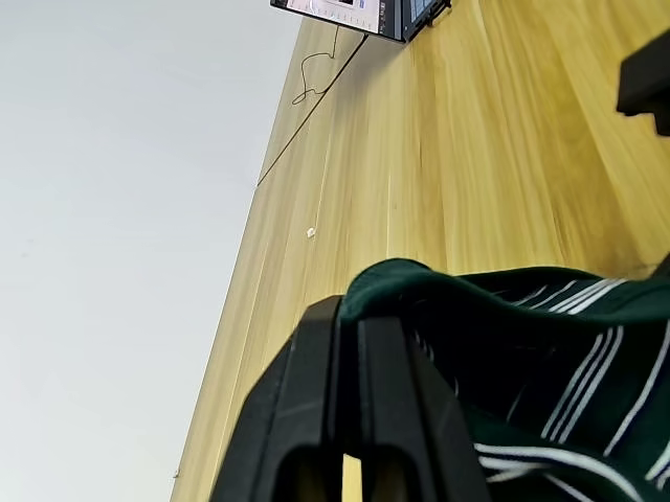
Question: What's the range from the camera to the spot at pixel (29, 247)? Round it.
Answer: 25 in.

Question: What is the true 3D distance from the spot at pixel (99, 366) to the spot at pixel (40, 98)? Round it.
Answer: 24 in.

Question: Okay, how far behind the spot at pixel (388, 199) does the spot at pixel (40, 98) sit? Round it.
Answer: 12 in.

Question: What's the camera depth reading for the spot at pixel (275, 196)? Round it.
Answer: 31 in.

